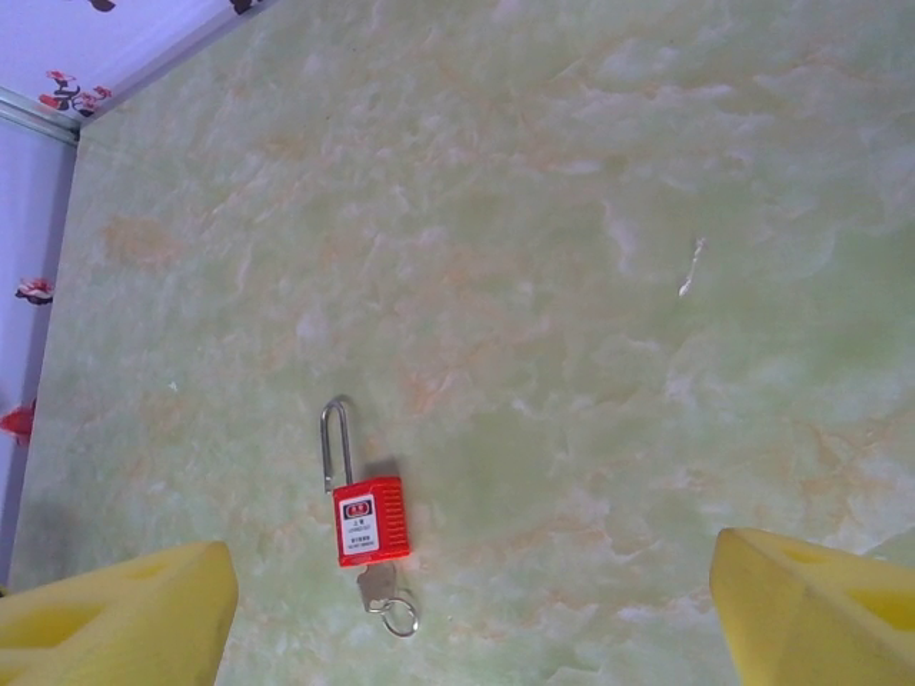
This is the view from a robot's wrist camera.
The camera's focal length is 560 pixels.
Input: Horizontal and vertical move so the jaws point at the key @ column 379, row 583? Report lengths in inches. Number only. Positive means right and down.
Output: (-1.9, 7.1)
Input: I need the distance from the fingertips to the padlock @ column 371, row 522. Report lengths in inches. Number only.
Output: 9.2
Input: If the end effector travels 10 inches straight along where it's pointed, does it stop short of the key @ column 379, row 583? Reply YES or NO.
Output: NO.
